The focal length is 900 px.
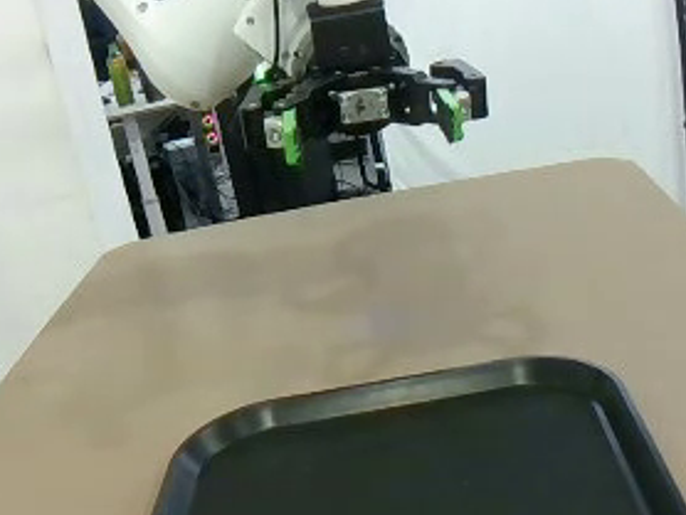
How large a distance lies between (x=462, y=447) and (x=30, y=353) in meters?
0.447

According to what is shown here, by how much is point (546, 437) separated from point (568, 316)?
14.4cm

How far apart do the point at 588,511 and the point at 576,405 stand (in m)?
0.096

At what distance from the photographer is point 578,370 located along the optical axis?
488 mm

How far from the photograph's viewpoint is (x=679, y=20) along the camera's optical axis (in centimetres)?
231.8

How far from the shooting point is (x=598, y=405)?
47.1 centimetres

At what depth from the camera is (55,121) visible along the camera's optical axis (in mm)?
1937

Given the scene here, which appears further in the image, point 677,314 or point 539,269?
point 539,269

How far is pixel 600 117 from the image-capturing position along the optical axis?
245.4 cm

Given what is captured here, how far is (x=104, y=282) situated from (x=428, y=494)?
557 millimetres

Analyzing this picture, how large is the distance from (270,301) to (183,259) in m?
0.196

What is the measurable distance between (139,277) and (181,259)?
4.6cm

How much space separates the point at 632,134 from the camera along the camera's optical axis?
2464 millimetres

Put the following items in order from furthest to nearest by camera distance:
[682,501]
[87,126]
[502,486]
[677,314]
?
[87,126]
[677,314]
[502,486]
[682,501]

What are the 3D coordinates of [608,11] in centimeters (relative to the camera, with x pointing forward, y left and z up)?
(234.3, -72.4, 68.4)

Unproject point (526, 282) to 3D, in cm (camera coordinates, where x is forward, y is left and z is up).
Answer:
(65.4, -13.5, -1.8)

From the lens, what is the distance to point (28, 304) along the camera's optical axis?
205.9cm

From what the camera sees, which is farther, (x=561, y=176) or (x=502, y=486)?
(x=561, y=176)

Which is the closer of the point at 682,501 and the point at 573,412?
the point at 682,501

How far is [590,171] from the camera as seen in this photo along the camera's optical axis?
0.863 m

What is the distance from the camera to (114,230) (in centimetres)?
206.0

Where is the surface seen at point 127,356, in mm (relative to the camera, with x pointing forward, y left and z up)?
(701, 173, -78)

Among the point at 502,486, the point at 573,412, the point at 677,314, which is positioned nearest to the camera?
the point at 502,486
